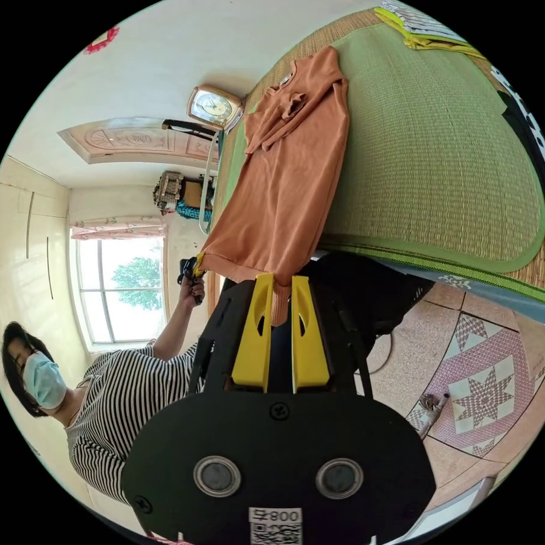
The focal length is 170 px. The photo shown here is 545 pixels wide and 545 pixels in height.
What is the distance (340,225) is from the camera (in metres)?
0.268

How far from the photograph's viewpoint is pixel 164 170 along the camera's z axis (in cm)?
192.7

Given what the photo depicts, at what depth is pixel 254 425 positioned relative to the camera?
0.039 metres

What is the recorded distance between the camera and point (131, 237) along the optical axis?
2372 millimetres

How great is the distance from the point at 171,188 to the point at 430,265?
275.7 cm

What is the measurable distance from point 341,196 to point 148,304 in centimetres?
392.0

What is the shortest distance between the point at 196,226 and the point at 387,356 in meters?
3.407

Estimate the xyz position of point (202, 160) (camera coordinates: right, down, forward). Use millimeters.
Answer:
(-970, -1530, 1919)

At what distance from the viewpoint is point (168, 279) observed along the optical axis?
9.743 ft

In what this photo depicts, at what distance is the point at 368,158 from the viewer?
21.9cm

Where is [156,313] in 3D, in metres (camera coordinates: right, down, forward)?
(-2.490, 0.841, 3.077)

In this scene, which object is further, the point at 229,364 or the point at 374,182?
the point at 374,182

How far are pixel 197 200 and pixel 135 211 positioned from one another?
1290 mm

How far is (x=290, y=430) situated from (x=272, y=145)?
62.3 cm

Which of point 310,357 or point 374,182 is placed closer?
point 310,357

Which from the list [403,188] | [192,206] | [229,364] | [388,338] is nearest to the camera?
[229,364]

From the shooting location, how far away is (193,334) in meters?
3.336

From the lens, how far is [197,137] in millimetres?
1344

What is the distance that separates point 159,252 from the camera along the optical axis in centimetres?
284.7

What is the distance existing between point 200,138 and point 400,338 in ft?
7.681

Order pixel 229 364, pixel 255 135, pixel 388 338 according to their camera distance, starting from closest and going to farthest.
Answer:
pixel 229 364
pixel 255 135
pixel 388 338

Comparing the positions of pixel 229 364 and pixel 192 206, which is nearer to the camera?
pixel 229 364

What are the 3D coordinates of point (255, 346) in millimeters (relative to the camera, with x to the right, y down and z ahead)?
(-8, 33, 70)
